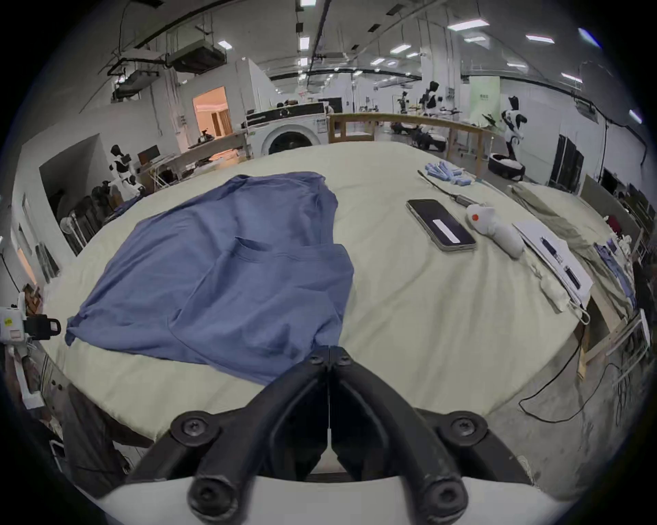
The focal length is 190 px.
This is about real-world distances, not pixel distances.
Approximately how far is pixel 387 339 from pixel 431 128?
4.67 metres

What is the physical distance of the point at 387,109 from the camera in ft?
17.91

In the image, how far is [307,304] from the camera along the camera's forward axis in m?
0.17

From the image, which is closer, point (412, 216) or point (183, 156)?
point (412, 216)

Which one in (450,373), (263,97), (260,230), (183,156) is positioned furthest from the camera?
(263,97)

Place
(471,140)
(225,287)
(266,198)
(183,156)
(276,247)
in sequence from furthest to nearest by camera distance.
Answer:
(471,140)
(183,156)
(266,198)
(276,247)
(225,287)

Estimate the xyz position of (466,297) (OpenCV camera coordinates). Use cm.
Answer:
(15.4, 3.9, 18.0)

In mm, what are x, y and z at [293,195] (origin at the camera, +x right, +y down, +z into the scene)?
(-69, -132, 366)

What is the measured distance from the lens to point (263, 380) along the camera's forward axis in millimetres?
127

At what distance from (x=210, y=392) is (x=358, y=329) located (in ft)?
0.50

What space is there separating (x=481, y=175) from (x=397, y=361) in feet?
11.15

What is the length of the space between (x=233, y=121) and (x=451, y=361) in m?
6.72

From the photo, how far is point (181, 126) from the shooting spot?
3.70 meters

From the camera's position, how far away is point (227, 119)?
4.37m

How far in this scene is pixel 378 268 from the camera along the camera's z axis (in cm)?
22.6

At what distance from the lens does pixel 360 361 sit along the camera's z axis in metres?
0.15

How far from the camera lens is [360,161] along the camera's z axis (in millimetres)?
599

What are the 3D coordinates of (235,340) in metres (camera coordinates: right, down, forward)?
(-0.078, 0.066, 0.144)

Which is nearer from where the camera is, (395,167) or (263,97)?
(395,167)

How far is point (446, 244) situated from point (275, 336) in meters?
0.24

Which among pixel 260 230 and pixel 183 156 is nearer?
pixel 260 230

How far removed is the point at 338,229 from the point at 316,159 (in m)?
0.52

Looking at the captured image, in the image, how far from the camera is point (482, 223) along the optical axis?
255 millimetres
